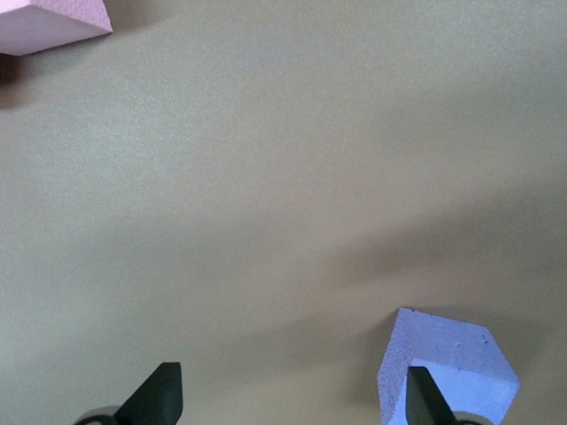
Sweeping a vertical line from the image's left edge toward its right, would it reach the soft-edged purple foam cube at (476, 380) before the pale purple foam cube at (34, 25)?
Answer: No.
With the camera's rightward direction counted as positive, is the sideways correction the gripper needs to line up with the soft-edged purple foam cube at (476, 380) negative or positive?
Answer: Positive.
